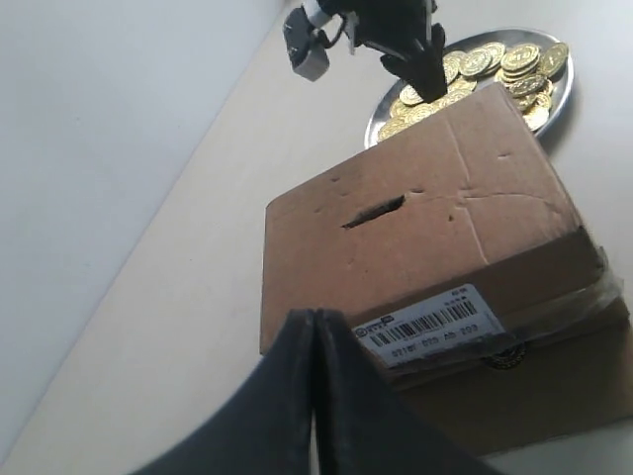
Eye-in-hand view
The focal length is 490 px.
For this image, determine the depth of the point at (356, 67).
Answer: 66.2 centimetres.
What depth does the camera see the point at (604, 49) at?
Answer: 43.0 centimetres.
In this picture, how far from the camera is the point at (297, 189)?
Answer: 38.0 centimetres.
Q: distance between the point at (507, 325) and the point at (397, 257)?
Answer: 7.1 centimetres.
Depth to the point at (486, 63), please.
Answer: 50.3 centimetres.
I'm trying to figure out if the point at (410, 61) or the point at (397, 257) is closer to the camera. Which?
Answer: The point at (397, 257).
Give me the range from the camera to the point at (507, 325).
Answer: 27.6 centimetres.
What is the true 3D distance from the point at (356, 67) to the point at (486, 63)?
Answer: 20.3 centimetres.
